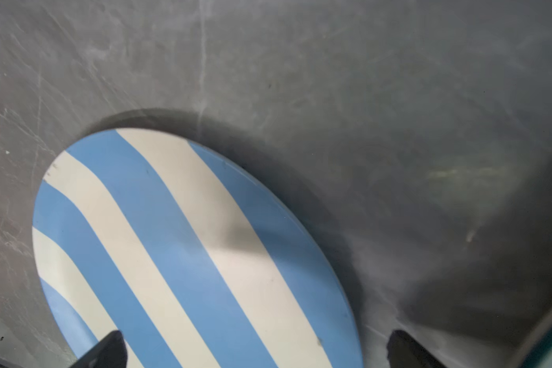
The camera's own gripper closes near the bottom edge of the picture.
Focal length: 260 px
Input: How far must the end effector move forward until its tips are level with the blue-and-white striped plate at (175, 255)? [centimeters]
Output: 4.4 centimeters
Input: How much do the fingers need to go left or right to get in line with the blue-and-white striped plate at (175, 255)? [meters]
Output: left 0.043 meters
